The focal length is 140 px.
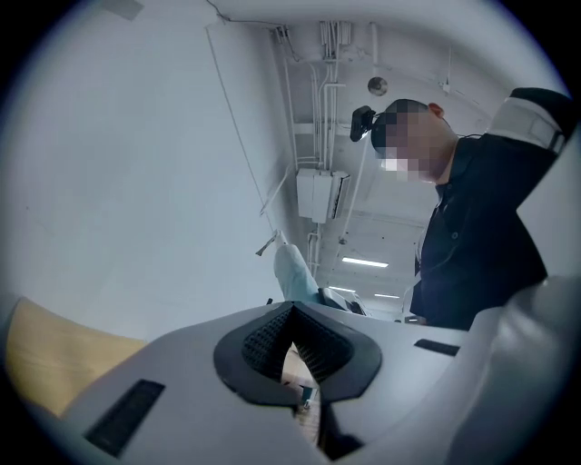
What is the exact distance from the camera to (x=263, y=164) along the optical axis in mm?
1356

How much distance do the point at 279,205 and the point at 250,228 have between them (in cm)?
78.5

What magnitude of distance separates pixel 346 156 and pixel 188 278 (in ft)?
8.314

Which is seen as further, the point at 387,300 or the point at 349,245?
the point at 387,300

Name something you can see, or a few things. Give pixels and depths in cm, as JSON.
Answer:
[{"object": "umbrella", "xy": [293, 272], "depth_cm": 23.4}]

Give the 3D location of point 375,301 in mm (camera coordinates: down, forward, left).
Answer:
(3574, 6030, -4395)

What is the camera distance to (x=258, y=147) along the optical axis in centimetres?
118.6

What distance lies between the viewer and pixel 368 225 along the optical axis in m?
3.251

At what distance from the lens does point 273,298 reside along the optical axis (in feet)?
7.800

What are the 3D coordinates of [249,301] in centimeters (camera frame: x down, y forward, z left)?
(83.2, 149.8, 49.6)

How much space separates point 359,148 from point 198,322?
282.8cm

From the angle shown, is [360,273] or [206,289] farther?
[360,273]

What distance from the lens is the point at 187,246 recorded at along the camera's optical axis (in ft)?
2.244

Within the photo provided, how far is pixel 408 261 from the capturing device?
3.830 meters

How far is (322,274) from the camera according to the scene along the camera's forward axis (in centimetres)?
629.1

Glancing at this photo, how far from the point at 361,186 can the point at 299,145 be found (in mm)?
1352

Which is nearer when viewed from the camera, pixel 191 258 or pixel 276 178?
pixel 191 258

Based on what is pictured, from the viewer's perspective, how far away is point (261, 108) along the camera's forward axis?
1.055m
